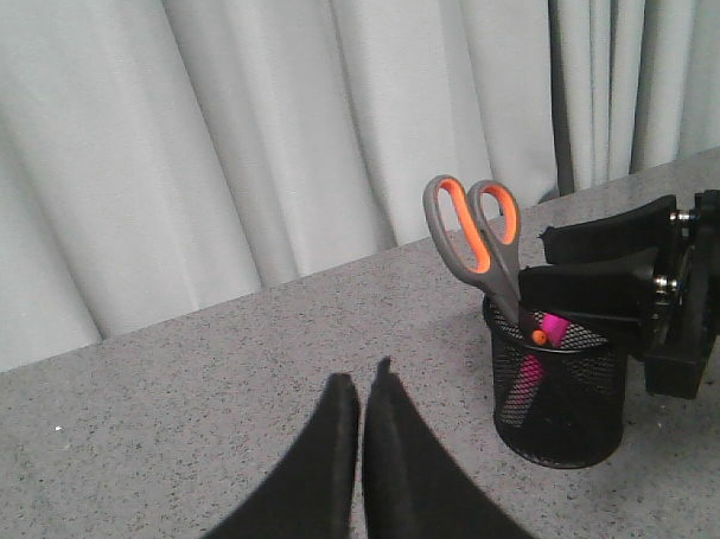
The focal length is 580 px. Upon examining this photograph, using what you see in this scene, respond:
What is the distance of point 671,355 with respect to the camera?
24.0cm

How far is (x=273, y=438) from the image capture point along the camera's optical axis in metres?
0.43

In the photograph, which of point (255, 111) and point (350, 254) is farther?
point (350, 254)

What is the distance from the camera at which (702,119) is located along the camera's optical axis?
0.74m

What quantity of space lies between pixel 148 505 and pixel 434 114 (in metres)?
0.42

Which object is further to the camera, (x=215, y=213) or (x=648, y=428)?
(x=215, y=213)

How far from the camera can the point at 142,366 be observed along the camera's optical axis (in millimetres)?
523

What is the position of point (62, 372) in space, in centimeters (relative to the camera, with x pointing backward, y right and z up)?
(-53.3, -26.6, -9.2)

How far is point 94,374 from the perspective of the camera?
523 mm

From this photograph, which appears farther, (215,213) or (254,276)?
(254,276)

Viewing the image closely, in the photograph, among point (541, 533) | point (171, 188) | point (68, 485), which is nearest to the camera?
point (541, 533)

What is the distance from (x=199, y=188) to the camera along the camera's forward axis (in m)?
0.53

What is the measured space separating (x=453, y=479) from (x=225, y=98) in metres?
0.51

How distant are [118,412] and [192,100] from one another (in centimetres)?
26.5

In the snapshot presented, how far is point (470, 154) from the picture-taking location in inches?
24.23

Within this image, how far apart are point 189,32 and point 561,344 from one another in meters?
0.39

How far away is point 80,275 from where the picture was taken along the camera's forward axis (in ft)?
1.85

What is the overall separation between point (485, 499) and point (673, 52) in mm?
725

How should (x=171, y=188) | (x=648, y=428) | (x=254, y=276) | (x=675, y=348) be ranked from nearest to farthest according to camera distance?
(x=675, y=348) < (x=648, y=428) < (x=171, y=188) < (x=254, y=276)

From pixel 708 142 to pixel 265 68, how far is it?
59.5cm

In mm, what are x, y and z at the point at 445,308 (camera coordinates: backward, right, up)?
(-533, 78, -36)

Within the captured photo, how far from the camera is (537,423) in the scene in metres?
0.37

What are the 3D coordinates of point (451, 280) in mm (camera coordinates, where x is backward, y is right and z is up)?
(-571, 89, -10)
